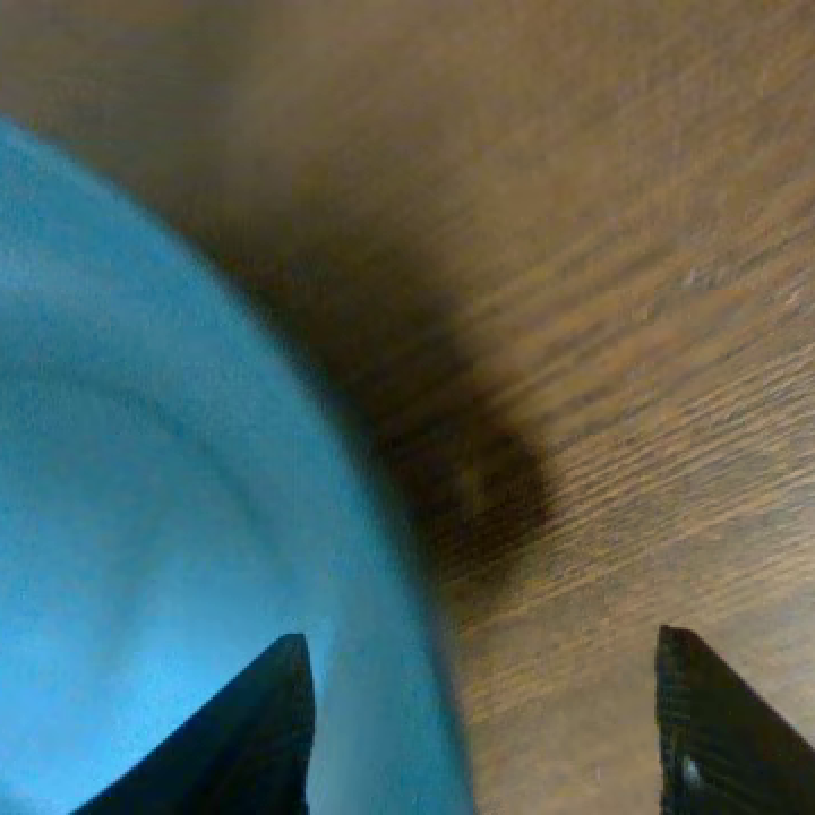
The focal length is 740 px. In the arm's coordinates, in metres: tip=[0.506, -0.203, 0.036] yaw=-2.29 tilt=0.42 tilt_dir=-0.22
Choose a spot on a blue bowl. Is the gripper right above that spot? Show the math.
Blue bowl: at (23, 456)
Spot straight below the gripper: (509, 590)
Gap right in the image ≈ -0.099 m
Gap up in the image ≈ 0.021 m
Image right, in the arm's axes = (cos(yaw), sin(yaw)) = (cos(-2.29), sin(-2.29)) = (-0.659, -0.752)
Image up, in the arm's axes = (-sin(yaw), cos(yaw)) = (0.752, -0.659)
Move = gap right × image right + gap up × image up = -0.099 × (-0.659, -0.752) + 0.021 × (0.752, -0.659) = (0.081, 0.061) m
Target = tip + move = (0.506, -0.203) + (0.081, 0.061) = (0.587, -0.142) m
Length of the move = √(0.081² + 0.061²) = 0.101 m
Lined up (within 0.02 m)? 0.101 ≥ 0.02, so no
